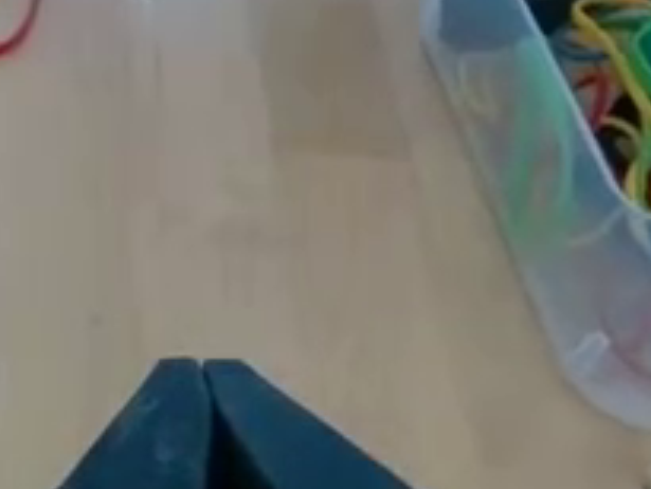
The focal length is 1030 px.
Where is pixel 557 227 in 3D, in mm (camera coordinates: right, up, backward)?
(65, 5, -325)

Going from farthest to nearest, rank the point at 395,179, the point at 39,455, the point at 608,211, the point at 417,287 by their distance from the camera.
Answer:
the point at 395,179, the point at 417,287, the point at 608,211, the point at 39,455

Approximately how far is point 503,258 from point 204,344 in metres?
0.103

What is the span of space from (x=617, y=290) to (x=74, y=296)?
0.489 ft

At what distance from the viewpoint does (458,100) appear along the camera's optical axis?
37.6cm

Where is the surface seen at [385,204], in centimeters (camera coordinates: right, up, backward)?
(1.7, 1.3, -33.9)

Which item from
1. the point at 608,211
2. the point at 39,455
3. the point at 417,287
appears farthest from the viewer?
the point at 417,287

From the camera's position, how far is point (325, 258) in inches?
12.54

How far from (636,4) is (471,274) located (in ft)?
0.392

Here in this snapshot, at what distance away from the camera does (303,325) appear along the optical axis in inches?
11.88

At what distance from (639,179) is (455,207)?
0.053m

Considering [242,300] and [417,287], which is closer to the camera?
[242,300]

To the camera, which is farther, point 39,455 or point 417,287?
point 417,287

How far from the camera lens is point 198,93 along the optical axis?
34.4 cm

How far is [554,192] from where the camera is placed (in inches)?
12.68

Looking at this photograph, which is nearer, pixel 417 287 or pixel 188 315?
pixel 188 315

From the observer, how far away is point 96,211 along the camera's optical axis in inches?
11.92

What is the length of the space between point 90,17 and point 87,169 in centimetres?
6.9

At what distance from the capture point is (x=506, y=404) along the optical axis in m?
0.307

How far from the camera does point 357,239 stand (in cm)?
32.7

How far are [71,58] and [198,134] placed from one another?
0.167 feet

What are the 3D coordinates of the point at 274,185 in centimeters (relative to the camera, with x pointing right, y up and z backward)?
(-1.7, 1.9, -33.0)

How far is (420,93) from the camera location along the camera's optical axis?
0.375m
